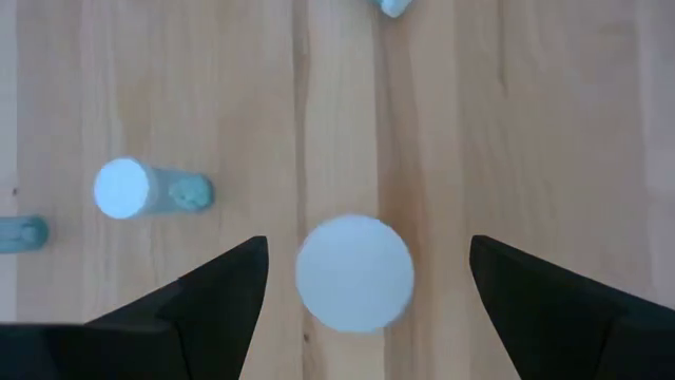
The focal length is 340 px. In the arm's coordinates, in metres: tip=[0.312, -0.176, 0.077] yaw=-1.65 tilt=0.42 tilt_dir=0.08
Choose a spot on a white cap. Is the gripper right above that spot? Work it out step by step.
White cap: pixel (354, 272)
Where the gripper would land: (371, 246)
Offset right in the image ~ -0.006 m
Offset up in the image ~ -0.011 m
Image right, in the arm's axes = (cos(yaw), sin(yaw)) = (cos(-1.65), sin(-1.65)) = (-0.079, -0.997)
Image up, in the arm's axes = (-sin(yaw), cos(yaw)) = (0.997, -0.079)
Move = offset right * image right + offset up * image up = -0.006 * (-0.079, -0.997) + (-0.011) * (0.997, -0.079) = (-0.010, 0.007) m
Target = tip + move = (0.312, -0.176) + (-0.010, 0.007) = (0.302, -0.169) m
Distance to move = sqrt((-0.010)**2 + 0.007**2) = 0.012 m
Lined up (within 0.02 m)? 0.012 < 0.02, so yes
